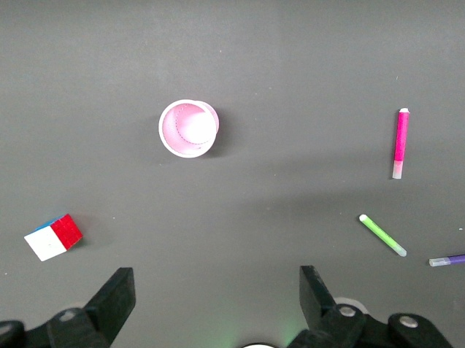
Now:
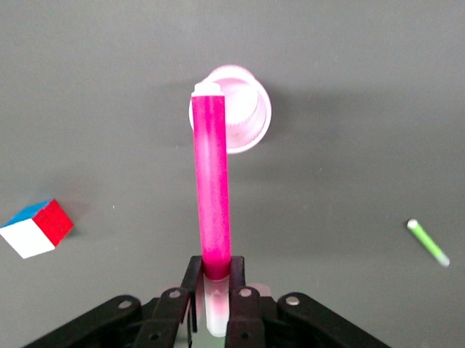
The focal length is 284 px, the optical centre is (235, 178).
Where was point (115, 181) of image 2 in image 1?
[115, 195]
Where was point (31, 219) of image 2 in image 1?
[49, 226]
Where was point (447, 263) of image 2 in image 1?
[404, 253]
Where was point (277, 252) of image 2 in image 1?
[251, 252]
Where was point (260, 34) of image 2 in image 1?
[213, 77]
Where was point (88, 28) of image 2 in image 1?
[94, 84]
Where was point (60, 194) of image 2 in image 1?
[73, 210]
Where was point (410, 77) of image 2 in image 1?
[330, 97]
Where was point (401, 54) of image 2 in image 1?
[319, 81]
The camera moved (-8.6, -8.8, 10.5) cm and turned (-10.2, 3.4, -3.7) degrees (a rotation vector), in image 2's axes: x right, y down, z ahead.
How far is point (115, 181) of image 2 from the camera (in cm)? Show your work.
Match in image 1: (115, 195)
Lens distortion: small
Corrected for the turn = (115, 195) rotated by (10.2, -3.4, 3.7) degrees = (94, 135)
Shift in y = 135 - 181 = -46 px
Pixels from centre = 135 - 178 = -43 px
Depth = (focal length * move down - pixels from centre * move ahead) / shift = (284 * (-8.8) - (-43) * 10.5) / (-46) = (-2499.2 - (-451.5)) / (-46) = -2047.7 / (-46) = 44.5 cm
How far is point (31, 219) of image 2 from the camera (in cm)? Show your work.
Match in image 1: (49, 226)
Lens distortion: small
Corrected for the turn = (49, 226) rotated by (10.2, -3.4, 3.7) degrees = (25, 163)
Shift in y = 163 - 219 = -56 px
Pixels from centre = 163 - 178 = -15 px
Depth = (focal length * move down - pixels from centre * move ahead) / shift = (284 * (-8.8) - (-15) * 10.5) / (-56) = (-2499.2 - (-157.5)) / (-56) = -2341.7 / (-56) = 41.8 cm
